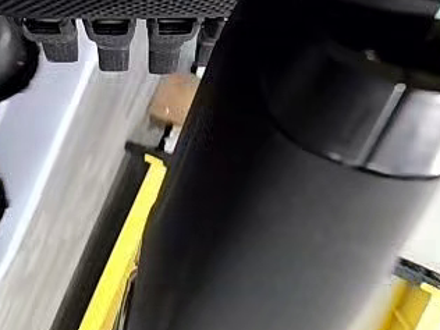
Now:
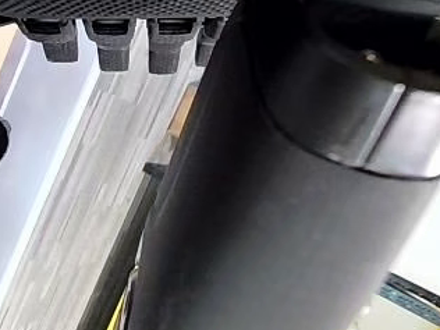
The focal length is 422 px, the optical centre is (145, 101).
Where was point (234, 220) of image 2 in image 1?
on the gripper
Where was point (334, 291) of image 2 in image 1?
on the gripper
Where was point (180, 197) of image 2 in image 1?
on the gripper
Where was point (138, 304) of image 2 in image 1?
on the gripper
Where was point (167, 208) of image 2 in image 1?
on the gripper
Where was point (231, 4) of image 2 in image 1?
on the gripper
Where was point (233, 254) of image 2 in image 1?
on the gripper
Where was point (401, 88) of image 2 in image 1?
on the gripper
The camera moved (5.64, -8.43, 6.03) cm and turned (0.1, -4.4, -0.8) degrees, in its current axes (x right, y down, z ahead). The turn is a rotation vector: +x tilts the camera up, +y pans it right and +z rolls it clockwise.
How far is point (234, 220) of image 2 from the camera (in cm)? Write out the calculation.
In image 1: it moves with the camera, so can't triangulate
Depth by eye ≈ 6.1 cm
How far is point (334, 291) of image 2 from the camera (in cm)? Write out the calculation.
In image 1: it moves with the camera, so can't triangulate
Depth by eye ≈ 6.4 cm
